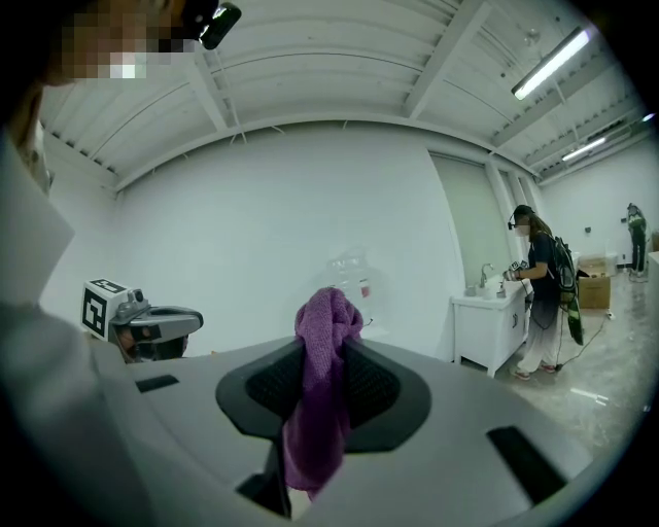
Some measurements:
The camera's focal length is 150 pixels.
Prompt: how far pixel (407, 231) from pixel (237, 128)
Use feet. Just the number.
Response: 6.5

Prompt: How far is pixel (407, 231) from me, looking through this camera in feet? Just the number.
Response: 4.4

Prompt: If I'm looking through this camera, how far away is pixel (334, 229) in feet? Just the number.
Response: 4.2

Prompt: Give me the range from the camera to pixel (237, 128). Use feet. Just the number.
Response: 3.8

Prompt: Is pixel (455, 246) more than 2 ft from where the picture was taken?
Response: yes

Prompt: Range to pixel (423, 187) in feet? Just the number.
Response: 4.7

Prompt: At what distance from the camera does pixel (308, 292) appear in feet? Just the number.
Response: 3.9

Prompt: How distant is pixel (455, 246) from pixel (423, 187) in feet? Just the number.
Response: 2.3

